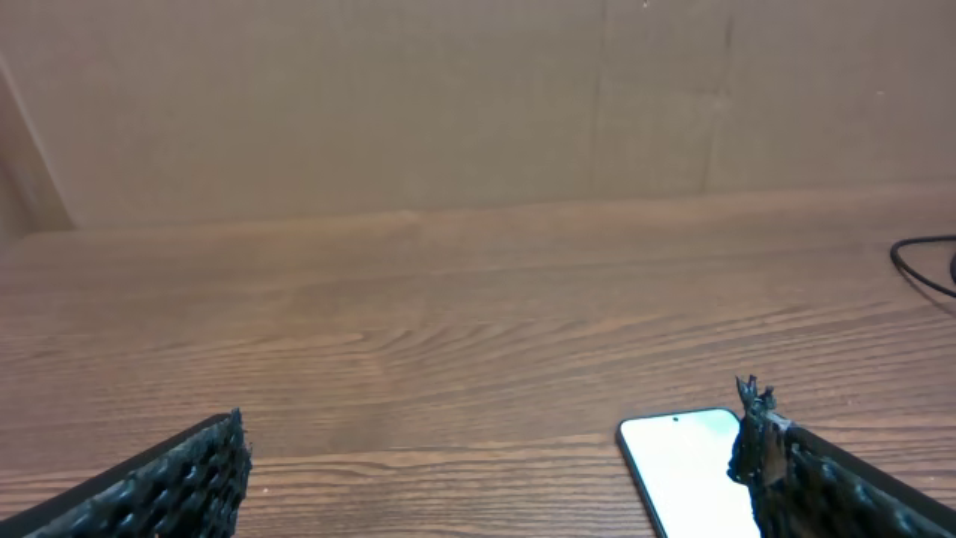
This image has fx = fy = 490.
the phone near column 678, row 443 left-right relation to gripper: right
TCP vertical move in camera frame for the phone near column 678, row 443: down
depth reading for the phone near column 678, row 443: 29 cm
